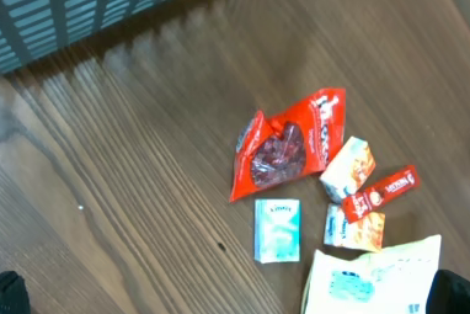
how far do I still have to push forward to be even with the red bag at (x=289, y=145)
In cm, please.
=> roughly 34.4 cm
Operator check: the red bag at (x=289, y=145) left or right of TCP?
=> right
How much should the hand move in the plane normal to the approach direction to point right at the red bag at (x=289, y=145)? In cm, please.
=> right: 7.0 cm, then down: 12.4 cm
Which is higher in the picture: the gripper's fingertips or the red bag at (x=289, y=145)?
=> the red bag at (x=289, y=145)
